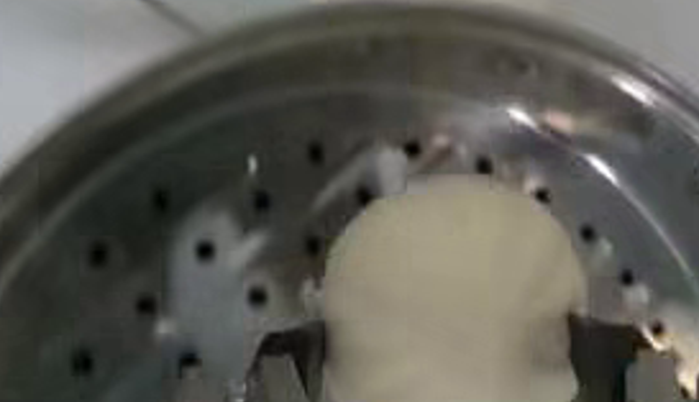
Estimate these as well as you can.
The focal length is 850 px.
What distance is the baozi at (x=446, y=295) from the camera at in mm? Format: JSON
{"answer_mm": 237}
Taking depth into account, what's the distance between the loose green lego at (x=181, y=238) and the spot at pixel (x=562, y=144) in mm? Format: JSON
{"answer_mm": null}
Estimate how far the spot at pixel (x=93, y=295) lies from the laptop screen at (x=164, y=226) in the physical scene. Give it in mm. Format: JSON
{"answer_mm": null}
